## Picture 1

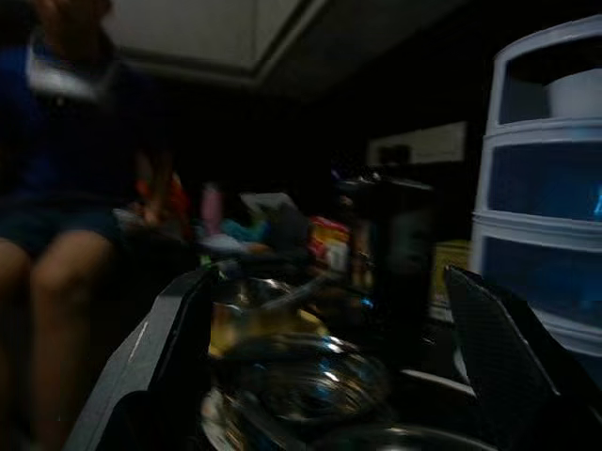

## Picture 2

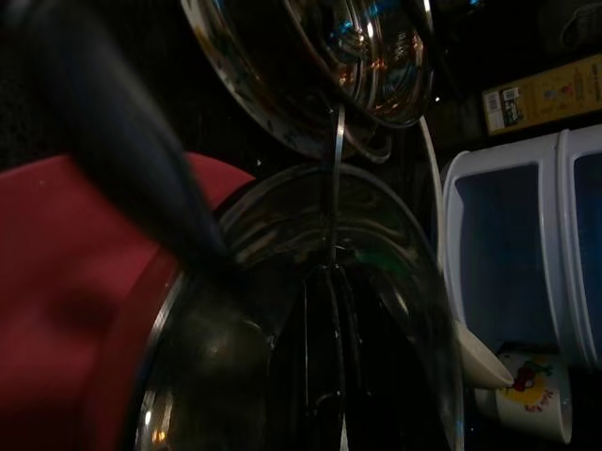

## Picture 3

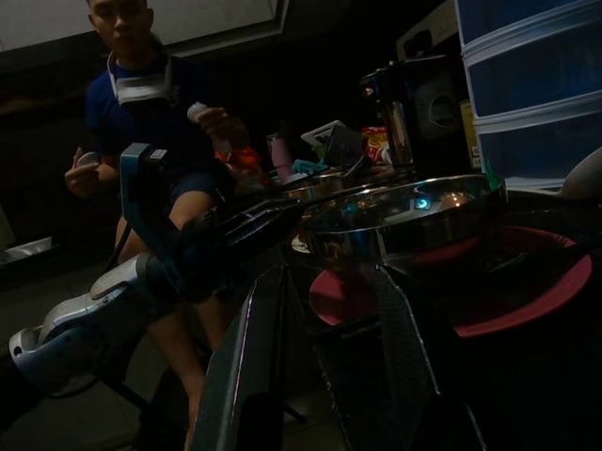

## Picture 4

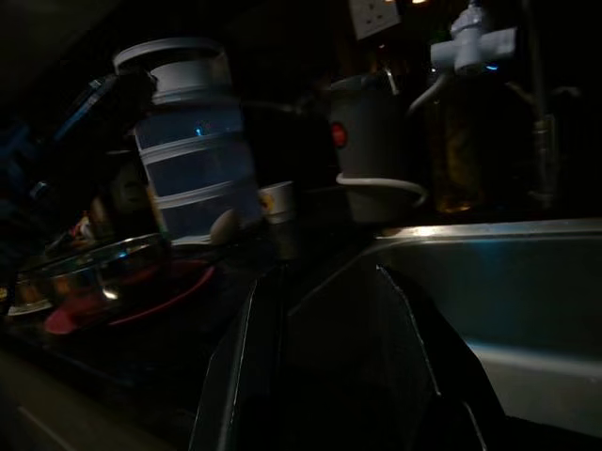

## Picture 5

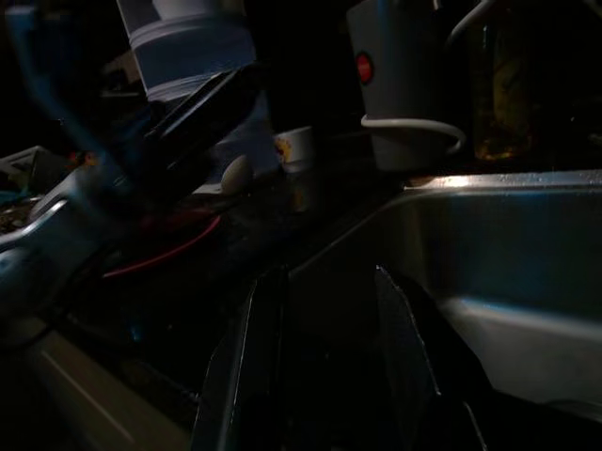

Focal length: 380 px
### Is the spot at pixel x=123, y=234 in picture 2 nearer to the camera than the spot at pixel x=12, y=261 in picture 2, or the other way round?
That would be the spot at pixel x=12, y=261 in picture 2.

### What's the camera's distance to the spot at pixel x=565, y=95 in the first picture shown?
The camera is 0.414 m from the spot at pixel x=565, y=95 in the first picture shown.

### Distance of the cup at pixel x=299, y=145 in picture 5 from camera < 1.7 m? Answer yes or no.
Yes.

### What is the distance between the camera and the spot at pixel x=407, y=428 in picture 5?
Estimated at 0.073 m.

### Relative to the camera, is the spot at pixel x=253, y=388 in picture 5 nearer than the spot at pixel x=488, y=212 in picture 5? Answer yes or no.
Yes.

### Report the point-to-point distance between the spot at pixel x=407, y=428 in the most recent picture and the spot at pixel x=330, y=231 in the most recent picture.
I'd say 0.369 m.

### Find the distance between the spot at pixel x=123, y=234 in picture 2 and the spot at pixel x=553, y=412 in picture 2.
0.450 m or so.

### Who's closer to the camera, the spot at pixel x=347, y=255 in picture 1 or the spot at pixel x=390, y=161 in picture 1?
The spot at pixel x=347, y=255 in picture 1 is nearer.

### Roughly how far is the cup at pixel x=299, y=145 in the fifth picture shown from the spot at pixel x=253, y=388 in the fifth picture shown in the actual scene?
0.700 m

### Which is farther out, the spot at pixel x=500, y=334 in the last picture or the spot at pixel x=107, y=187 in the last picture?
Probably the spot at pixel x=500, y=334 in the last picture.

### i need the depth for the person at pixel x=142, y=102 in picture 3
Roughly 1.187 m.

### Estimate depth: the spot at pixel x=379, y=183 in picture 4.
Roughly 0.545 m.

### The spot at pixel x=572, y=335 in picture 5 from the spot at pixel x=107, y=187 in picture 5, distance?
Roughly 0.518 m in a straight line.

